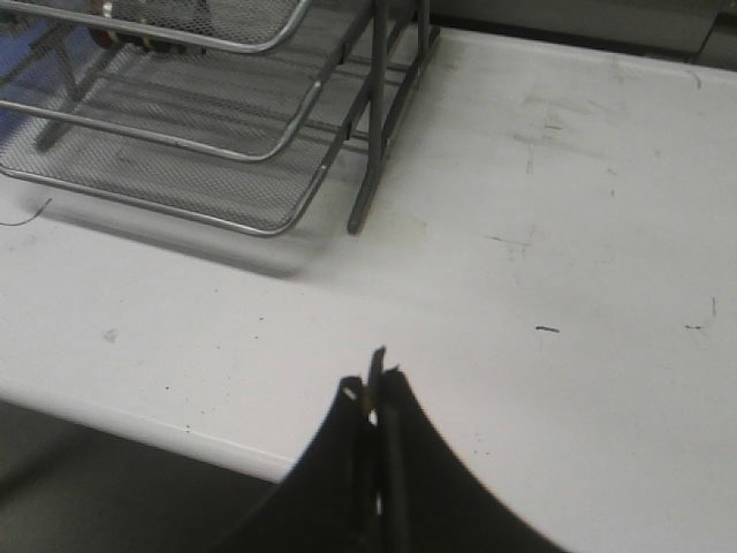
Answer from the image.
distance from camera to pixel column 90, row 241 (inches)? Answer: 16.7 inches
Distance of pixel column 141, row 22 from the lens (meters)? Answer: 0.321 meters
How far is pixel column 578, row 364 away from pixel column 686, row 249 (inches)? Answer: 5.5 inches
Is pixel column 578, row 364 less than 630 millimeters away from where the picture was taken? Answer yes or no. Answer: yes
